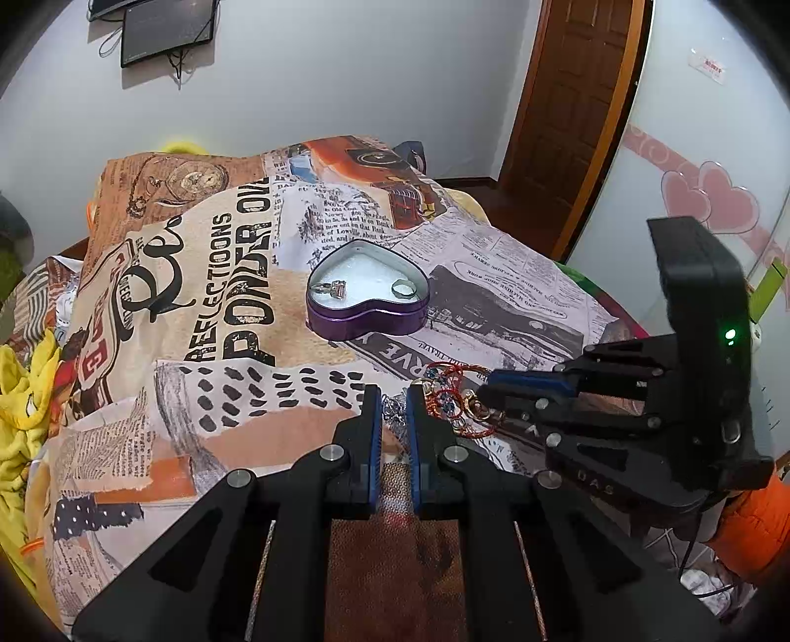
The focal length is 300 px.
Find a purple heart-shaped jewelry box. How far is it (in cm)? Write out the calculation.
Position in the image: (371, 315)
Edge pixels: (305, 294), (428, 283)
Apparent span = sqrt((428 - 305)^2 + (294 - 283)^2) = 123 px
Actual span: about 10.2 cm
Depth = focal length * actual span / apparent span = 300 * 10.2 / 123 = 24.9 cm
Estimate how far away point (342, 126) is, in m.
1.289
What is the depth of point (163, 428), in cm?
12.2
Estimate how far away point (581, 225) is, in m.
1.073
